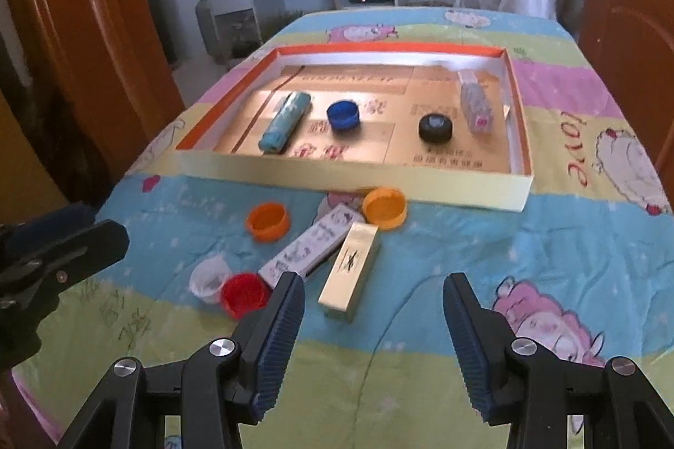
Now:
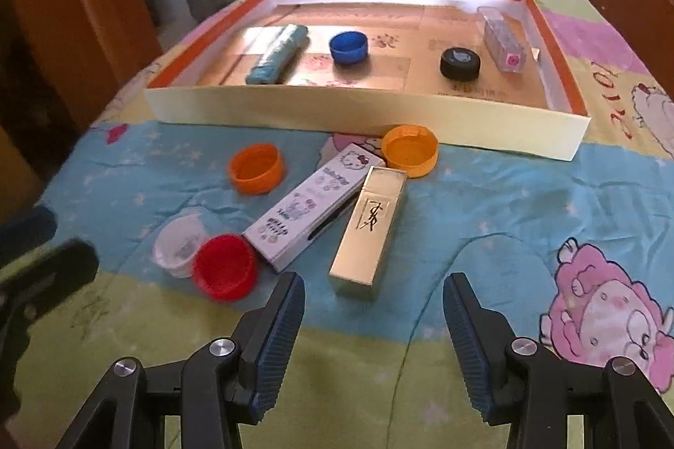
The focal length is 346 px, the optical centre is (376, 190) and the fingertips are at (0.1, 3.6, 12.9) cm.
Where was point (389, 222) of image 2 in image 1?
[362, 265]
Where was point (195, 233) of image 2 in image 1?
[221, 271]
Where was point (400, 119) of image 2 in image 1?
[379, 182]
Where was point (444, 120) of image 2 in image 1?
[413, 182]
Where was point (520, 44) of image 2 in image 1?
[489, 106]
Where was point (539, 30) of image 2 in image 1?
[511, 88]
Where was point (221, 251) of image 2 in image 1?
[241, 285]
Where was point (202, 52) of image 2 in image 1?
[221, 114]
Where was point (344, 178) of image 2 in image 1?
[333, 231]
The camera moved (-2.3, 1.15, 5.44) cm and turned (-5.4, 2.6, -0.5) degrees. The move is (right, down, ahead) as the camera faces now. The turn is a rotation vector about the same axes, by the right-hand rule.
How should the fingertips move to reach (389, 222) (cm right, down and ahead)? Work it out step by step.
Match in image 1: (362, 265)
Lens distortion: small
Corrected for the turn = (362, 265) rotated by (5.4, -2.6, 0.5) degrees = (346, 231)
Shift in x = 346 - 389 = -43 px
Pixels from centre = 346 - 376 = -30 px
Depth = (focal length × move right - pixels from centre × move ahead) / shift = (346 × (-2.3) - (-30) × 5.44) / (-43) = (-795.8 - (-163.2)) / (-43) = -632.6 / (-43) = 14.7 cm
Right of the camera = (x - centre x) × depth / focal length = (389 - 376) × 14.7 / 346 = 0.6 cm
Down from the camera = (y - centre y) × depth / focal length = (222 - 190) × 14.7 / 346 = 1.4 cm
Offset = (right, down, depth) - fingertips = (0.6, 1.4, 14.7) - (0.1, 3.6, 12.9) = (0.5, -2.2, 1.8) cm
Is that point where the fingertips would close? no
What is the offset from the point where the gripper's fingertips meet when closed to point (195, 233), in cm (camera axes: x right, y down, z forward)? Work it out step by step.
Match in image 1: (221, 271)
Lens distortion: too large to triangulate
Depth ≈ 15.2 cm
Right of the camera ≈ -8.9 cm
Down from the camera ≈ 2.1 cm
Offset = (right, down, depth) - fingertips = (-8.9, 2.1, 15.2) - (0.1, 3.6, 12.9) = (-9.0, -1.5, 2.3) cm
Is that point where the fingertips would close? no
